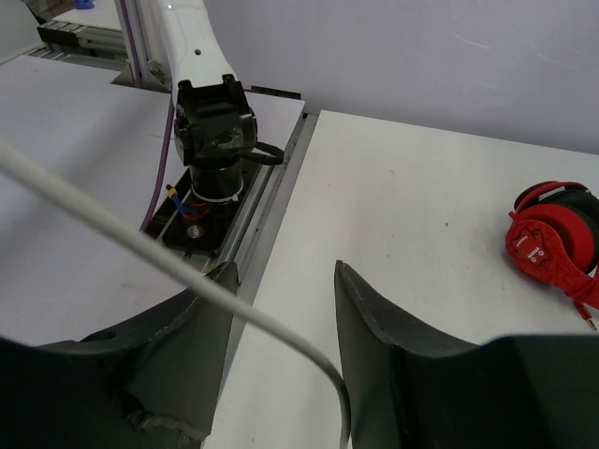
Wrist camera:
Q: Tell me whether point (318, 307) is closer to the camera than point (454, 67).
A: Yes
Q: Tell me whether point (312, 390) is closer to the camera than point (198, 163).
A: Yes
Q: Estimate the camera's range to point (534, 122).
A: 24.9 inches from the camera.
